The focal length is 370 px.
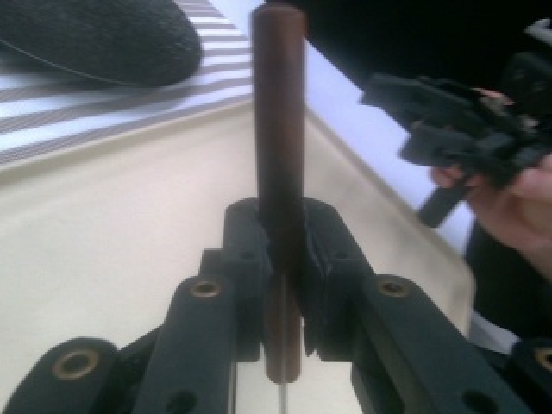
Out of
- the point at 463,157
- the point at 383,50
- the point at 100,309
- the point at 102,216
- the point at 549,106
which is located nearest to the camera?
the point at 100,309

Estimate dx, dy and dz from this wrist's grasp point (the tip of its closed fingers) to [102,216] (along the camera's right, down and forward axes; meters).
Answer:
(-0.094, -0.001, 0.081)

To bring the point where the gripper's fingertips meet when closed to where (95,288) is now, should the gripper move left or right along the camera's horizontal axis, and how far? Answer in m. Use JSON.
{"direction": "left", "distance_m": 0.085}

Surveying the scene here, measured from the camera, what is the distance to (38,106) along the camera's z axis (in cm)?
21.5

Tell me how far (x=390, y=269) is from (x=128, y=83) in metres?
0.253

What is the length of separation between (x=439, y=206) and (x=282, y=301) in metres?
0.285

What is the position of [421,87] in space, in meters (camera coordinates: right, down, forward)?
(0.107, -0.089, 0.286)

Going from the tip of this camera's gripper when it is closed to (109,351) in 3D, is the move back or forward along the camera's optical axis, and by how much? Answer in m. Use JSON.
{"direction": "back", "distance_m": 0.056}

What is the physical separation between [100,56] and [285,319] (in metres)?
0.262

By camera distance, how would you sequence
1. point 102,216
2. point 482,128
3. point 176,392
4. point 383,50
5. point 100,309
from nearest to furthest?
point 176,392 → point 100,309 → point 102,216 → point 482,128 → point 383,50

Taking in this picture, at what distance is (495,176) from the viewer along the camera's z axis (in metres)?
0.248

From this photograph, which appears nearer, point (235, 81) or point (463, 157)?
point (463, 157)

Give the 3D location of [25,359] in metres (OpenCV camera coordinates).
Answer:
(-0.098, 0.060, 0.136)

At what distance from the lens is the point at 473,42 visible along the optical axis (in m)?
0.807

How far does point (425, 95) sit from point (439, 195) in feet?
0.296

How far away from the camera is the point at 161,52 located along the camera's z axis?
12.25 inches

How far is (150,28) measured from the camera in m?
0.326

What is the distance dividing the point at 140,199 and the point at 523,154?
0.242m

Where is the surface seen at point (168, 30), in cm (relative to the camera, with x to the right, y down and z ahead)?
(-9.9, -16.3, 33.4)

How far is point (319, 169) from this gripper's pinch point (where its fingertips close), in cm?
25.4

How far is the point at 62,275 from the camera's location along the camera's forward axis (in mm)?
164

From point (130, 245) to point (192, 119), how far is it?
0.122 metres

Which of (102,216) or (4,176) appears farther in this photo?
(102,216)

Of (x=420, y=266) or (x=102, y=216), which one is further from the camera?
(x=420, y=266)

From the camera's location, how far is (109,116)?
9.66 inches

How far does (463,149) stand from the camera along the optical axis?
23.9 cm

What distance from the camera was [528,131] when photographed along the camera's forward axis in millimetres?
272
